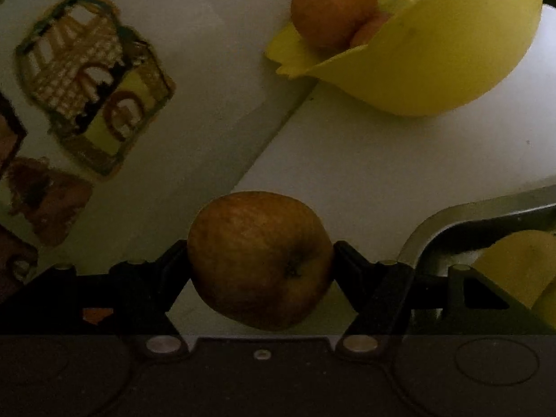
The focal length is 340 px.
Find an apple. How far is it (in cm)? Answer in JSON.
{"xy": [259, 251], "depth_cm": 10.7}
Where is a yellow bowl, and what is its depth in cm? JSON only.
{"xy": [469, 8], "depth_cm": 11.2}
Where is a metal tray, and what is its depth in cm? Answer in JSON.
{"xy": [454, 235], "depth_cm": 15.0}
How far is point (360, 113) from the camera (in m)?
0.251
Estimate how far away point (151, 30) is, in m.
0.192
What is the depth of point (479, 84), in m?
0.151
